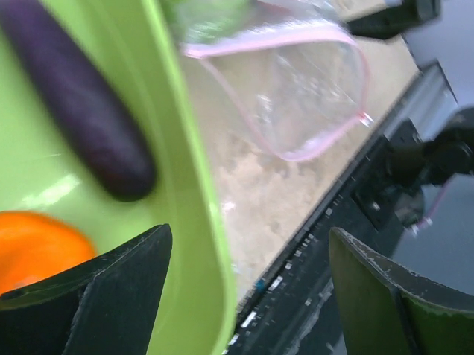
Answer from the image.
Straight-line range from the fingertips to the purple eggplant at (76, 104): 15.1 cm.
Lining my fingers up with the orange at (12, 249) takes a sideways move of 13.5 cm left.
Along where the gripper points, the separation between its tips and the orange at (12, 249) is 1.0 cm.
